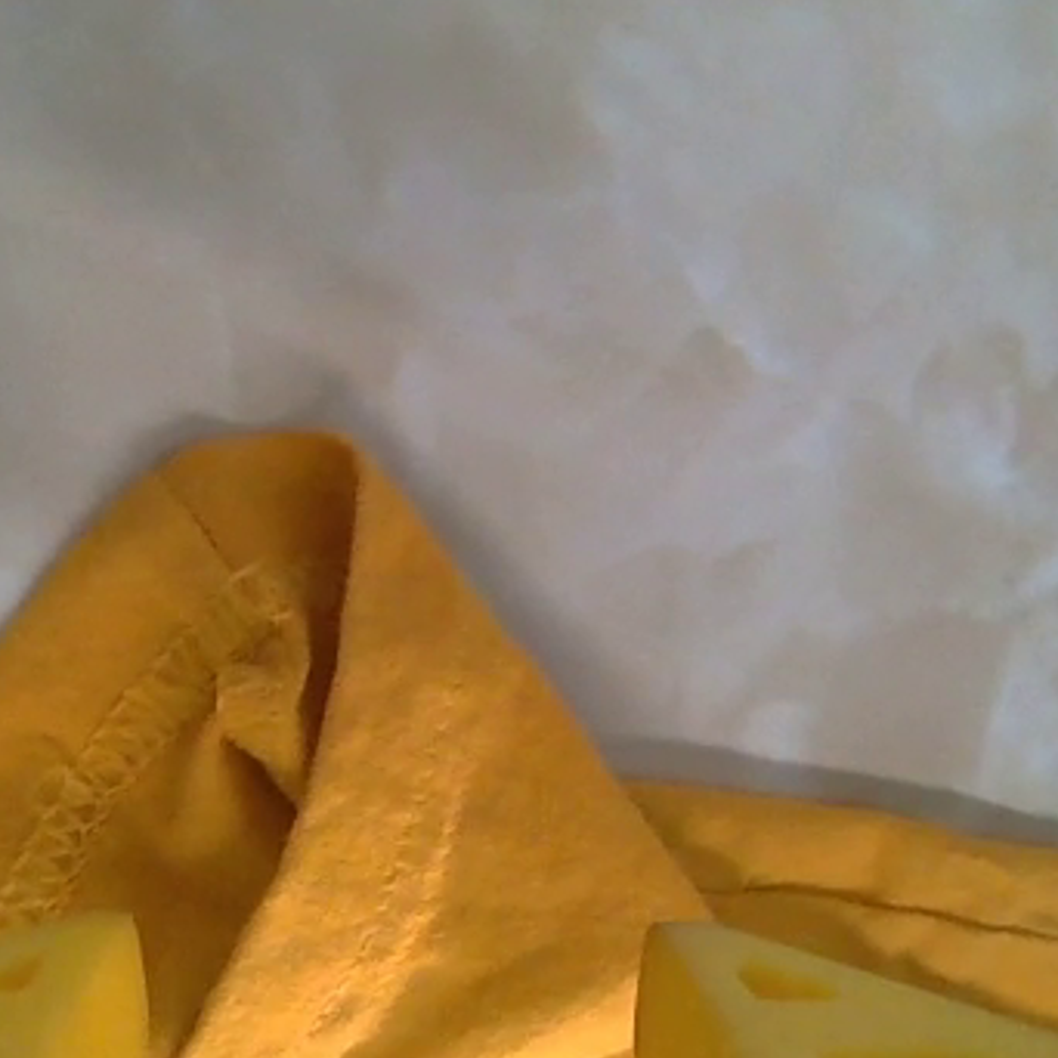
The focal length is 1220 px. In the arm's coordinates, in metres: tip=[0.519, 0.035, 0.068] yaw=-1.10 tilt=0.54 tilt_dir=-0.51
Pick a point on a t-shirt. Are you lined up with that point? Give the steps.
T-shirt: at (344, 808)
Going straight down, the gripper lands at: (231, 813)
Offset right in the picture ≈ 0.009 m
Offset up in the picture ≈ 0.002 m
Picture right, in the arm's axes = (cos(yaw), sin(yaw)) = (cos(-1.10), sin(-1.10)) = (0.454, -0.891)
Picture up, in the arm's axes = (-sin(yaw), cos(yaw)) = (0.891, 0.454)
Move = offset right × picture right + offset up × picture up = 0.009 × (0.454, -0.891) + 0.002 × (0.891, 0.454) = (0.006, -0.007) m
Target = tip + move = (0.519, 0.035) + (0.006, -0.007) = (0.525, 0.028) m
Distance to move = √(0.006² + (-0.007)²) = 0.009 m
Lined up (within 0.02 m)? 0.009 < 0.02, so yes
